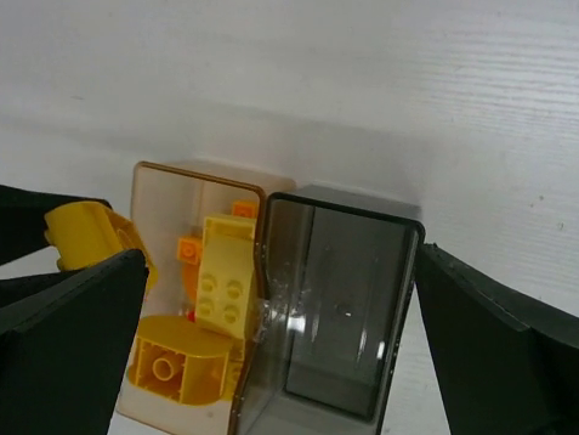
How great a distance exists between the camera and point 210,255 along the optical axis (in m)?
0.28

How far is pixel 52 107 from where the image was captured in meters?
0.36

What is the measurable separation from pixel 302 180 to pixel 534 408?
238mm

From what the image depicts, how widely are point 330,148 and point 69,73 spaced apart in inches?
7.98

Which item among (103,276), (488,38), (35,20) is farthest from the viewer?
(35,20)

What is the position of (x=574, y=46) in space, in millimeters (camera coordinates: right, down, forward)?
(151, -90, 246)

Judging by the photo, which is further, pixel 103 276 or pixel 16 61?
pixel 16 61

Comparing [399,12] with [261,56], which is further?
[261,56]

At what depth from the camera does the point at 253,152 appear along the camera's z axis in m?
0.31

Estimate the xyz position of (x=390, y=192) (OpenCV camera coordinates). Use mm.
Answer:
(61, -15, 290)

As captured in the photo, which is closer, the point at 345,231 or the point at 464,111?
the point at 464,111

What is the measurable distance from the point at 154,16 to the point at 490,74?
8.58 inches

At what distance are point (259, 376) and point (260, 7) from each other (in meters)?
0.23

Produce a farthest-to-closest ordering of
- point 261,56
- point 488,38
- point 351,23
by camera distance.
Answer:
point 261,56 > point 351,23 > point 488,38

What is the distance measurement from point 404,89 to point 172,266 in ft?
0.66

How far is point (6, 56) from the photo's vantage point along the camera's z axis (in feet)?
1.19

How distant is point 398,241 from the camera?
0.29 metres

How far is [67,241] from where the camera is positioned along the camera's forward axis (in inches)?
8.10

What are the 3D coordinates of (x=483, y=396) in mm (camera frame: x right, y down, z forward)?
(39, 36, 97)

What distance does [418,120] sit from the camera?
0.910 ft

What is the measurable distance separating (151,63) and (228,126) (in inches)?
2.83

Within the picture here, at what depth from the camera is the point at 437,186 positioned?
0.920 feet

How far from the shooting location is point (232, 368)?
288 millimetres
